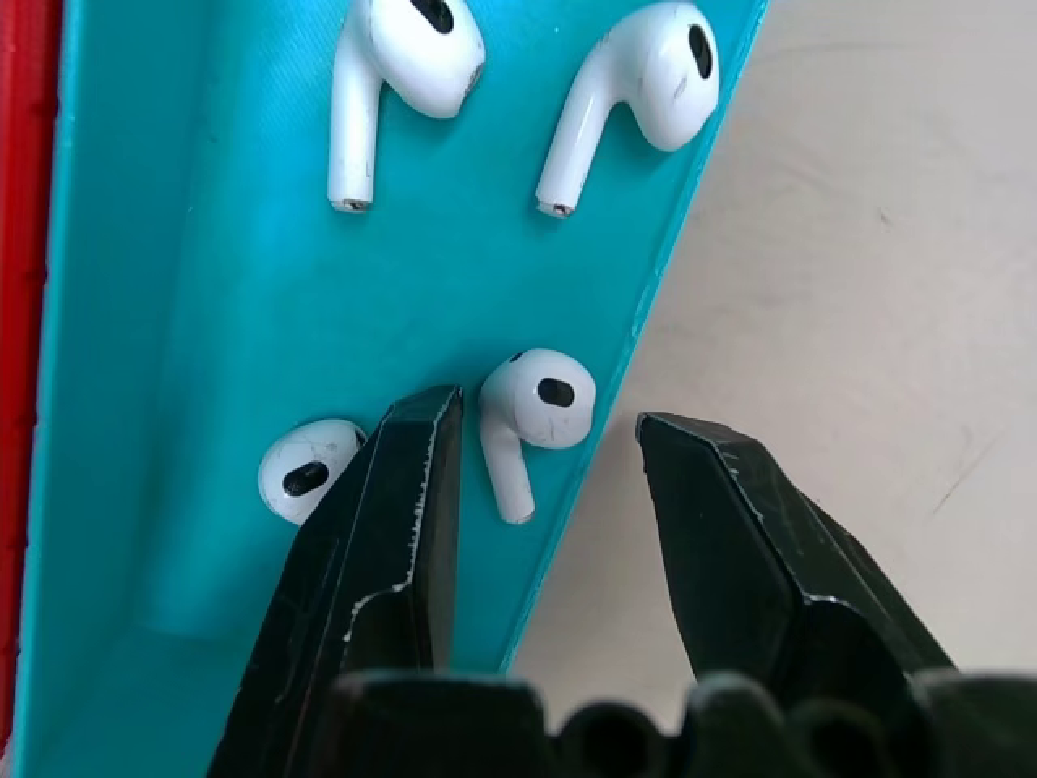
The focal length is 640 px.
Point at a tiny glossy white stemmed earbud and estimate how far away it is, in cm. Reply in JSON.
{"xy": [538, 397], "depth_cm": 9.5}
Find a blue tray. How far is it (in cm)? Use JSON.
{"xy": [224, 312], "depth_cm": 9.7}
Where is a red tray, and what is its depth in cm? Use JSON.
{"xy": [26, 239], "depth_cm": 6.2}
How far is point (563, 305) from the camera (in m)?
0.102
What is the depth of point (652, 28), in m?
0.081
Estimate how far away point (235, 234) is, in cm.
9.4
